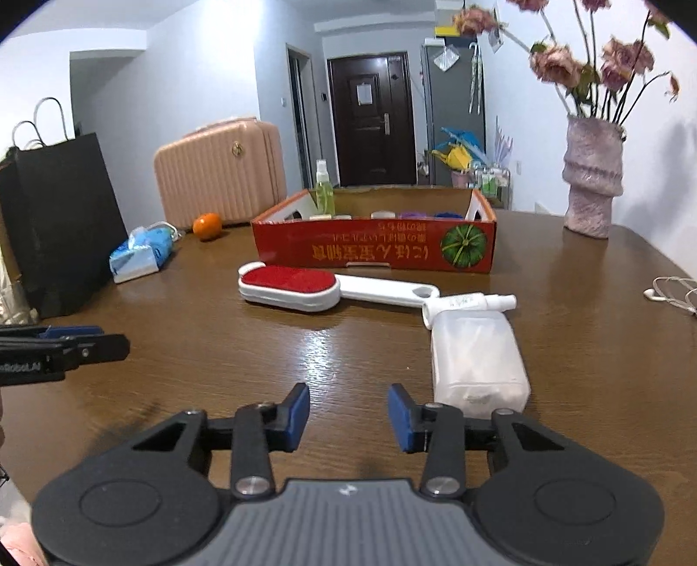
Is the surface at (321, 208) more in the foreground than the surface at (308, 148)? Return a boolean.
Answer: true
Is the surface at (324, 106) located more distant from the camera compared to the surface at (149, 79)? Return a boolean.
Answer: true
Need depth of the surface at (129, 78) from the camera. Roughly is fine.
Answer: I'd estimate 7 ft.
